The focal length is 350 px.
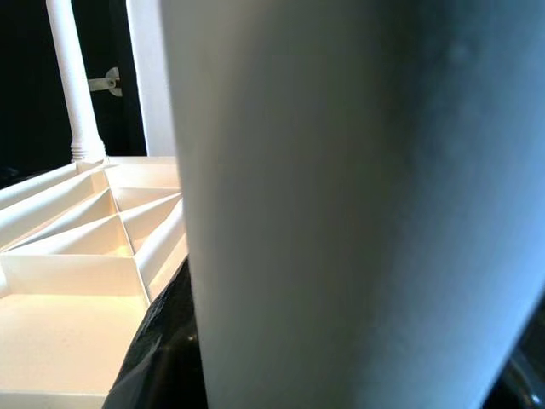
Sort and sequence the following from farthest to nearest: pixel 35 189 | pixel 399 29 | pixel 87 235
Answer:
pixel 35 189 → pixel 87 235 → pixel 399 29

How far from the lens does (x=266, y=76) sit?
0.05 m

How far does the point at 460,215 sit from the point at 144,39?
0.71 metres

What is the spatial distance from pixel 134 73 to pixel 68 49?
15.9 centimetres

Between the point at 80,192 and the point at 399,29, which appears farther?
the point at 80,192

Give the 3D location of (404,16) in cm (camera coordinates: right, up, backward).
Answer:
(1.6, 2.3, -4.2)

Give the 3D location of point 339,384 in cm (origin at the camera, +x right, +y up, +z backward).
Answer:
(1.2, -3.3, -6.2)

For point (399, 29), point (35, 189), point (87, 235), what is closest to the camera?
point (399, 29)

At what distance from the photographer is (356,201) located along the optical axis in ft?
0.16

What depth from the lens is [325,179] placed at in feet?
0.16

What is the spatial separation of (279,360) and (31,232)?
1.466ft

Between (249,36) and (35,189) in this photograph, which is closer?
(249,36)

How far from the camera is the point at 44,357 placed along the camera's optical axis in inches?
8.46

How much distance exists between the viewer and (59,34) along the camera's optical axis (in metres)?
0.48

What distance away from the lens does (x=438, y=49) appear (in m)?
0.04

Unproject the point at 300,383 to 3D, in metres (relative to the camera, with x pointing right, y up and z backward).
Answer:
(0.005, -0.034, -0.063)

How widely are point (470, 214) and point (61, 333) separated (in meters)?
0.27

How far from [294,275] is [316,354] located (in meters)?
0.02

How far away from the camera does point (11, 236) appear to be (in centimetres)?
37.6

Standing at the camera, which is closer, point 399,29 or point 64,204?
point 399,29

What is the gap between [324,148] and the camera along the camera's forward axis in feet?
0.16

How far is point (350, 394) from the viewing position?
0.06 meters
